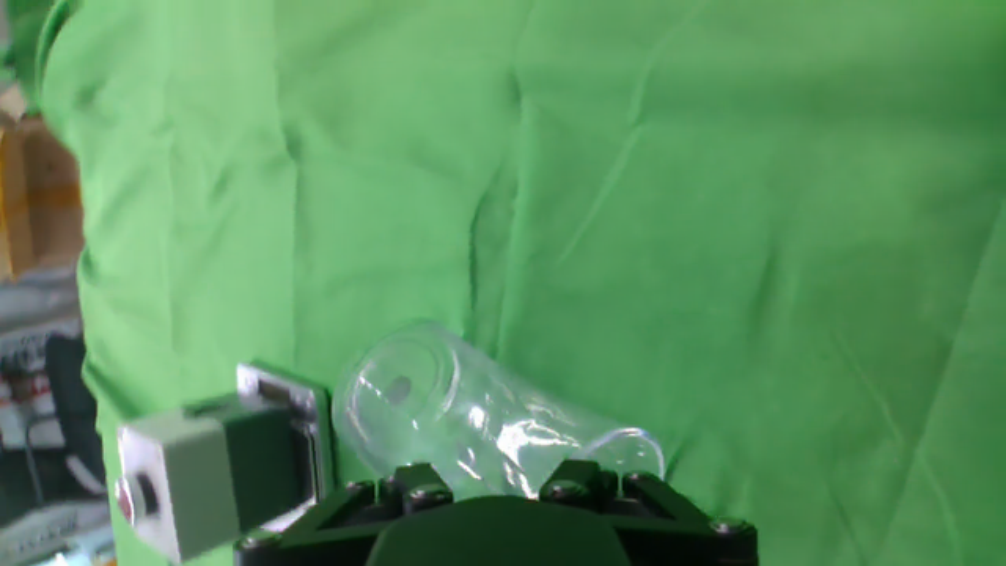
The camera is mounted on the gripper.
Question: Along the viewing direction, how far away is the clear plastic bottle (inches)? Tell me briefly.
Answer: About 14.3 in.

